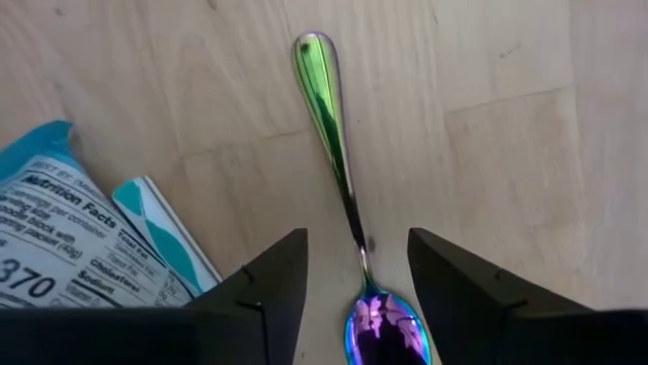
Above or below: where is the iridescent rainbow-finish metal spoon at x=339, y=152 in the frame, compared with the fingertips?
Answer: Above
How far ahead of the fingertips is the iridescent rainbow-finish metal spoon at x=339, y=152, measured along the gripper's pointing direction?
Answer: 15 mm
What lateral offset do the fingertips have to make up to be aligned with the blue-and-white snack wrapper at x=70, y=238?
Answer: 81 mm left
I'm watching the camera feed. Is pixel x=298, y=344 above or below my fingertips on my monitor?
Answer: Below
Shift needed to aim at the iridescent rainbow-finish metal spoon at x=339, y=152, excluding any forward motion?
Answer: 6 mm left, 26 mm up
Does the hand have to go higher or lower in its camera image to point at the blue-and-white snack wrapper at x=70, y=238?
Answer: Up
